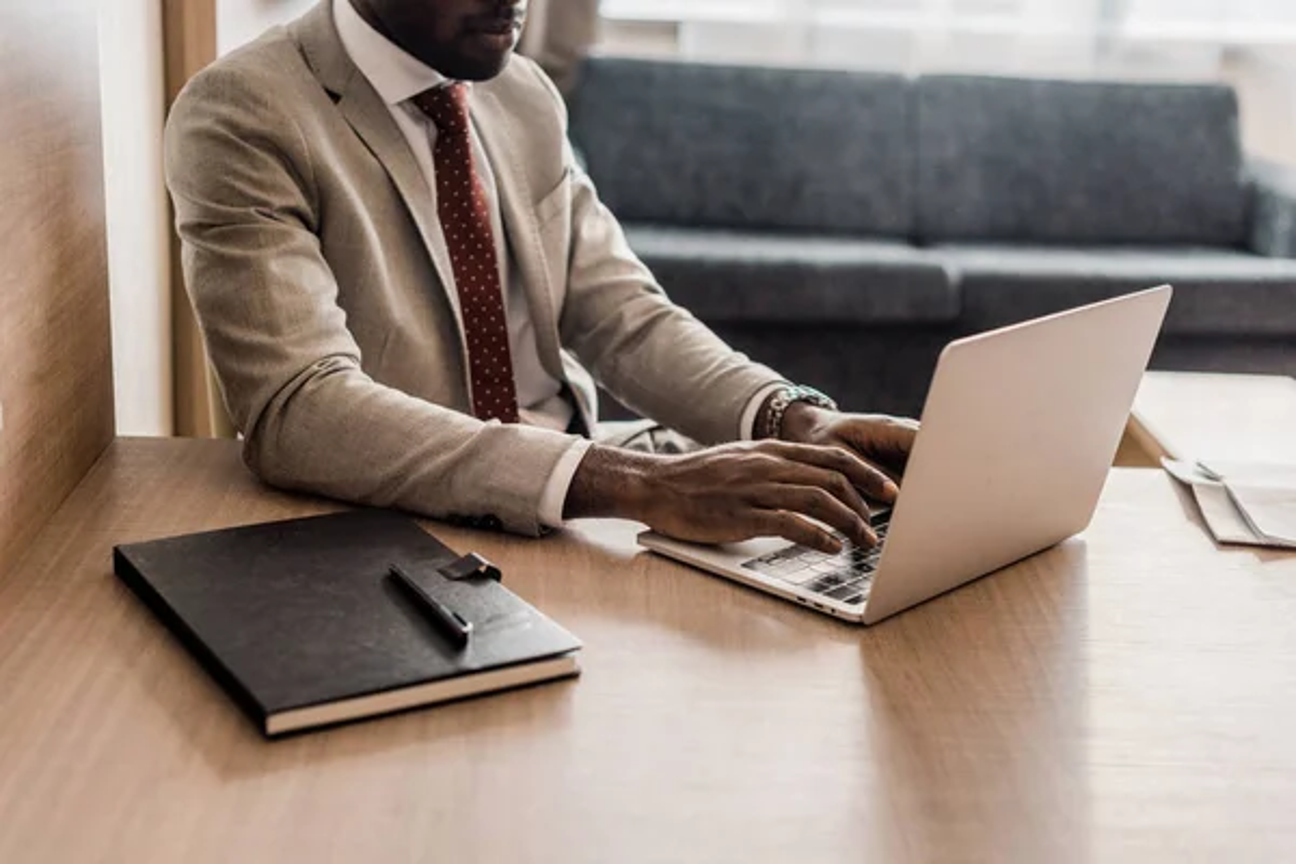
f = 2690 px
(1) Tell me the distance from the viewpoint to the laptop keyboard. In m, please.
Solution: 2.14
(2) The silver laptop or the red polka dot tie, which one's closer?
Solution: silver laptop
(3) Depth-wise, the jacket sleeve at column 314, row 340 or the black notebook: which comes first?
Solution: black notebook
